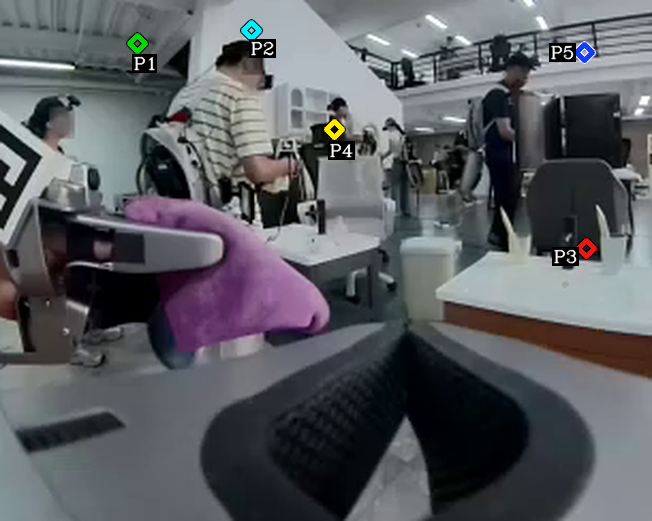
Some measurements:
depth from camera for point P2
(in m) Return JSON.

{"estimate_m": 3.39}

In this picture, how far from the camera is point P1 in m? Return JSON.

{"estimate_m": 3.76}

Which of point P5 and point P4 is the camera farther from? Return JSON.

{"estimate": "point P5"}

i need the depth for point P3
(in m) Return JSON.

{"estimate_m": 1.12}

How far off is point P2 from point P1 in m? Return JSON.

{"estimate_m": 1.82}

